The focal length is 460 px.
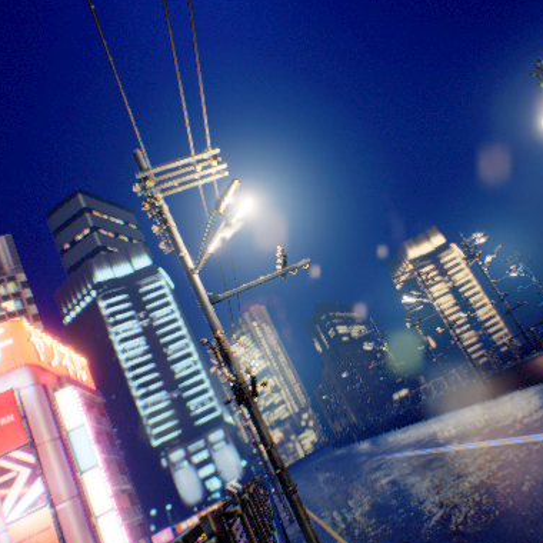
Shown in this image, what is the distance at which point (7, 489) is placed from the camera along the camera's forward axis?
34.0 meters

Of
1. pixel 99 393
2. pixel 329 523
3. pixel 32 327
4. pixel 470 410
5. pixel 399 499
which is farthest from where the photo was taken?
pixel 99 393

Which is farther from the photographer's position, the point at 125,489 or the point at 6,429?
the point at 125,489

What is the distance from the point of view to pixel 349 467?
1273 inches

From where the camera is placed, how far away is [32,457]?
3483cm

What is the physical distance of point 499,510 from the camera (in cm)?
793

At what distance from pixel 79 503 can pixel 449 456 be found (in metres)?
29.6

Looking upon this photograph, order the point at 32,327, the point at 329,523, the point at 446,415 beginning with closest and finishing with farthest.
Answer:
the point at 329,523 → the point at 446,415 → the point at 32,327

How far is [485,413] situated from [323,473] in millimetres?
22844

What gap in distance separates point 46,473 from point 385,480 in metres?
27.4

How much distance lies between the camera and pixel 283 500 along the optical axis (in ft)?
71.9

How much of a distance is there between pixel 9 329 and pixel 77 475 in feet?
41.9

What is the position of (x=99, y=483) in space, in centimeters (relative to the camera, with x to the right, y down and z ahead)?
(-1273, 1631, 3648)

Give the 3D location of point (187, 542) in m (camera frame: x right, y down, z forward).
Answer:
(-0.43, 1.49, 2.53)

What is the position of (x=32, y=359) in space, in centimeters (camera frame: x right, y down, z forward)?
(-1842, 711, 3898)

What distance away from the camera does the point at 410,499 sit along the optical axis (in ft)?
41.6

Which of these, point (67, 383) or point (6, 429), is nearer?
point (6, 429)

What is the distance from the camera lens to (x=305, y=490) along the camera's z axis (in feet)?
111

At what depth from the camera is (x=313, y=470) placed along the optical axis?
5297cm

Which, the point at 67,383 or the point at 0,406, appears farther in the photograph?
the point at 67,383

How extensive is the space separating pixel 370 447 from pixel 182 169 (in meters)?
36.0

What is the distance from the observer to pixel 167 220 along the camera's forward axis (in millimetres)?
9852

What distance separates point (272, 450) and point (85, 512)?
1311 inches
